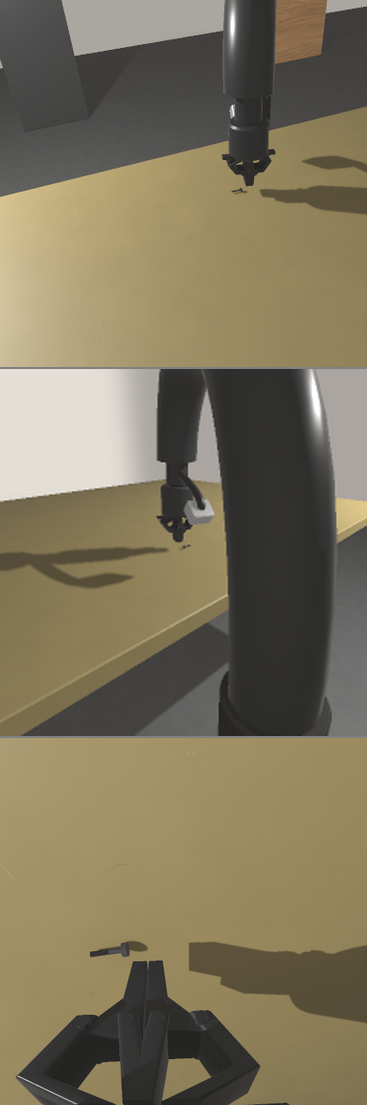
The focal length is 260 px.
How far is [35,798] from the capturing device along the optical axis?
0.285 ft

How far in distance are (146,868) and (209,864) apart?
0.03 metres

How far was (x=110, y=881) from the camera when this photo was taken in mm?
109

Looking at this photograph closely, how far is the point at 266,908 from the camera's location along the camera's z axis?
124 millimetres

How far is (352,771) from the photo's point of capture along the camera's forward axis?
88mm

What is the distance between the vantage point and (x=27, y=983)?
0.15m

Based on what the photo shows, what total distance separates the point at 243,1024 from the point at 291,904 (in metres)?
0.11

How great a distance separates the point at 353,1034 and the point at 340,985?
83 mm

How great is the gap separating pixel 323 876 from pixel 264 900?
0.086 ft

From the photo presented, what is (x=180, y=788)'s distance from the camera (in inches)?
3.45

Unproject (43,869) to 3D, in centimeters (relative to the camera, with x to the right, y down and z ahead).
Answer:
(-5.6, -2.1, 10.4)

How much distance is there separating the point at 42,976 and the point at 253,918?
4.70 inches

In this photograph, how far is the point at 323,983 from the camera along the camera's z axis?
0.551 feet

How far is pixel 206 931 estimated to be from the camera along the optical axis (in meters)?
0.13

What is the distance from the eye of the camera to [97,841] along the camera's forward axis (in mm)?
98

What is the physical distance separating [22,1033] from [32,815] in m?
0.16

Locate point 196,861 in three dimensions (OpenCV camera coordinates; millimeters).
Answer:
(5, -24, 106)

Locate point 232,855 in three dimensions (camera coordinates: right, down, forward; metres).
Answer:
(0.020, -0.026, 0.105)
